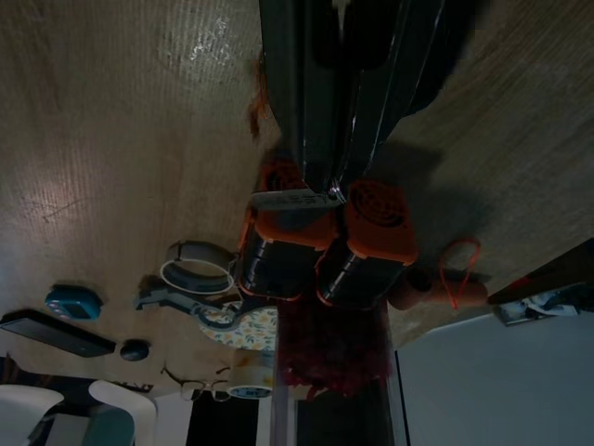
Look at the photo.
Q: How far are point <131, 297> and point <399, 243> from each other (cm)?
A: My estimate is 39.7 cm.
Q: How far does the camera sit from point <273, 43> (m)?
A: Point <273, 43> sits about 0.065 m away.
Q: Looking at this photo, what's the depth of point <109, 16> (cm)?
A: 21.6 cm, roughly.
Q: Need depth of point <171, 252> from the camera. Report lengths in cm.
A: I'd say 41.4 cm.
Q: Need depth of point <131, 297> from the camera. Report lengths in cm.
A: Its depth is about 52.0 cm.
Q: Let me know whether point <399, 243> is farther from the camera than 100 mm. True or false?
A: True
